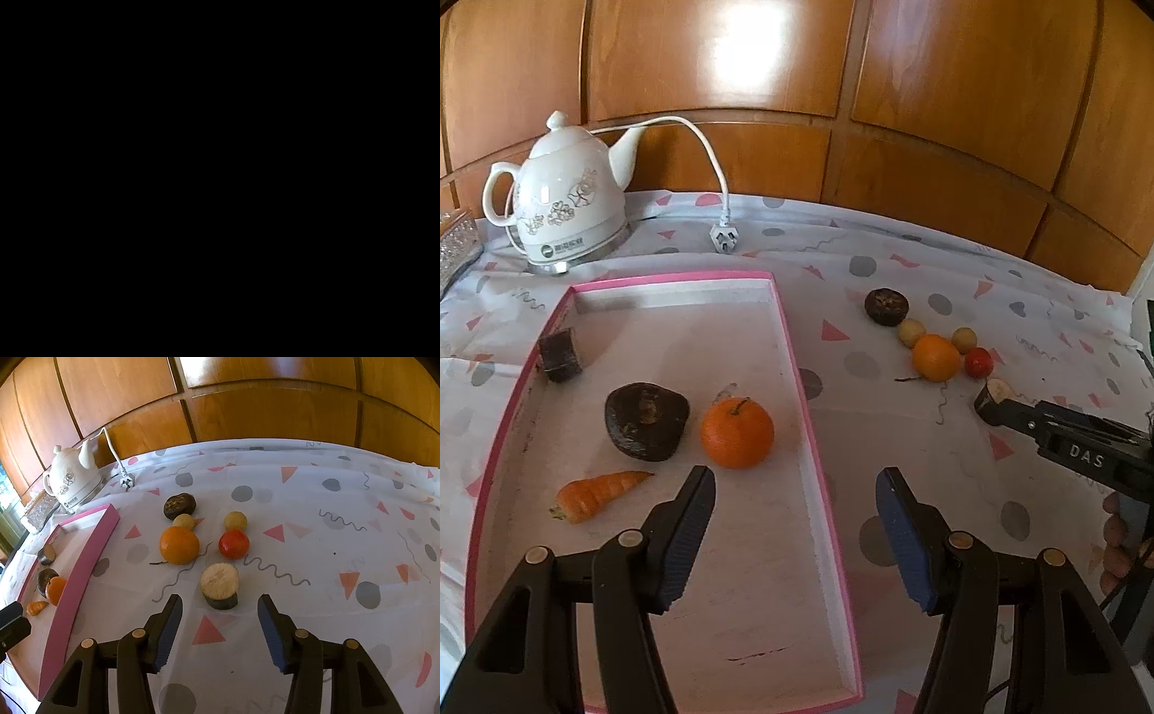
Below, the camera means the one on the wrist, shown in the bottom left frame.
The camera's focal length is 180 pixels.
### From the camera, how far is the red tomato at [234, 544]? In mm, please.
167 mm

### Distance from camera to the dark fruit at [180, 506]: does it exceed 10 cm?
yes

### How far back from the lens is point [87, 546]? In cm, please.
18.6 cm

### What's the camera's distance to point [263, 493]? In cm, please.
24.2 cm

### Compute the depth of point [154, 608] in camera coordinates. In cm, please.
14.9 cm

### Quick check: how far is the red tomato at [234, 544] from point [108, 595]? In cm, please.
14.7 cm

